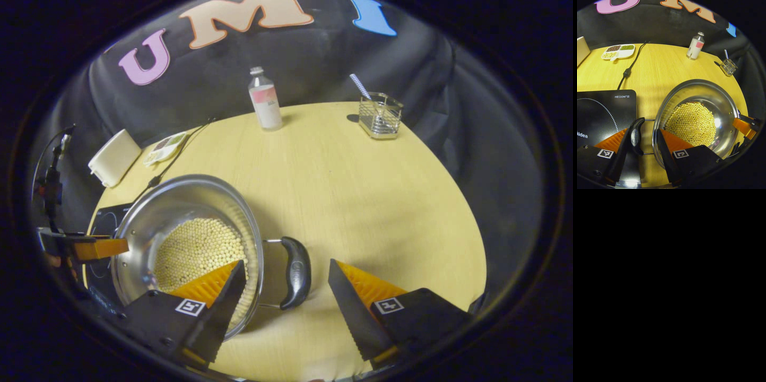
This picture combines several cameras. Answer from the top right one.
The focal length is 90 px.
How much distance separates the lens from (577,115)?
0.094 meters

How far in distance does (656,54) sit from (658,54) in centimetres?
1.3

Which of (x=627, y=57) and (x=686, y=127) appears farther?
(x=627, y=57)

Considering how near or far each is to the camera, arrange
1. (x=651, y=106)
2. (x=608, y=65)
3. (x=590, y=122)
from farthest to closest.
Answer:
(x=608, y=65) → (x=651, y=106) → (x=590, y=122)

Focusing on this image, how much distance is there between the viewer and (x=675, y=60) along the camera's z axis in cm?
36.5

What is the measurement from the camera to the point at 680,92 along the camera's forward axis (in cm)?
18.2

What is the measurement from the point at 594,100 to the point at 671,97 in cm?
17.2

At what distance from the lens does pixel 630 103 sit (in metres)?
0.156

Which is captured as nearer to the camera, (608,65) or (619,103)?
(619,103)

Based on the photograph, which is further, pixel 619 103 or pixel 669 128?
pixel 669 128

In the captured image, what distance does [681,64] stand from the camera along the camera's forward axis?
0.357m

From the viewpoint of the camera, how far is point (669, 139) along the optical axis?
0.349 ft

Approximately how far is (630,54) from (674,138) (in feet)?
1.218

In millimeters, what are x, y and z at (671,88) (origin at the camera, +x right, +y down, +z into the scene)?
(1, -23, 266)

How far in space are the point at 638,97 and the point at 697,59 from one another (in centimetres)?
40.8

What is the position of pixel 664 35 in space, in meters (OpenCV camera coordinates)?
(-0.005, -0.373, 0.369)

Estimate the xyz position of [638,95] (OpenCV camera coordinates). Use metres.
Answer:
(-0.090, 0.003, 0.220)

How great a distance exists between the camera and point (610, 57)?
25.4 centimetres

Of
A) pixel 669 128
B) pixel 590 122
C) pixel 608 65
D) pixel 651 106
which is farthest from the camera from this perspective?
pixel 608 65

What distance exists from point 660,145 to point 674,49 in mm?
503

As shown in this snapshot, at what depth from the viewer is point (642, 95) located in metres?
0.222

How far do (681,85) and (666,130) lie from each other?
11.7 centimetres

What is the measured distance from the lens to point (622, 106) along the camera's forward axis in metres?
0.147
